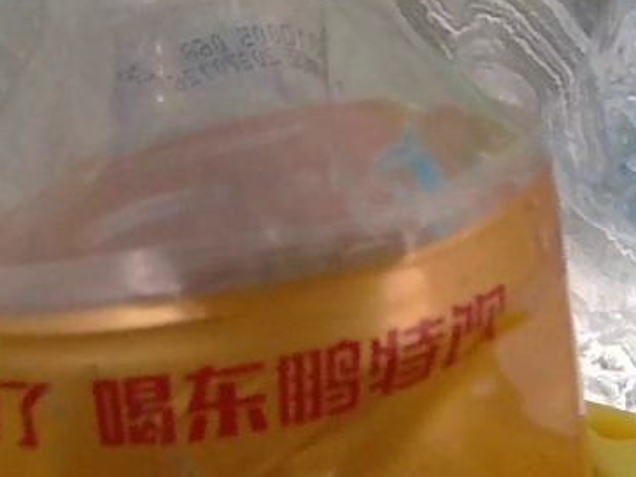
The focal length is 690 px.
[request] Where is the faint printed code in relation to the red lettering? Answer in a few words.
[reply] Above the red lettering
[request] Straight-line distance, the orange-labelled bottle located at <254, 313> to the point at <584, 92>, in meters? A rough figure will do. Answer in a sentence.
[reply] From the orange-labelled bottle located at <254, 313> to the point at <584, 92> it is 0.09 metres.
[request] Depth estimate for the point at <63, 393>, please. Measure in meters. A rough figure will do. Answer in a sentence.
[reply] The camera is separated from the point at <63, 393> by 0.05 metres.
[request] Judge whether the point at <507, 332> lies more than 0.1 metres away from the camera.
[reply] No
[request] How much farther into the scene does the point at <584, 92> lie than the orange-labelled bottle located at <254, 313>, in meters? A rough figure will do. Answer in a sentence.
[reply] Along the viewing axis, the point at <584, 92> lies beyond the orange-labelled bottle located at <254, 313> by 0.06 metres.
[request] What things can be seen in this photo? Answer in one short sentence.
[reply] A clear plastic bottle with a golden-orange label and red Chinese writing fills most of the view, with a shiny, wrinkled, clear or silvery material behind it and a bit of something yellow at the lower right.
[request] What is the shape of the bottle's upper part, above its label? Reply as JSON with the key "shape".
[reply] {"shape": "rounded, narrowing towards the top"}
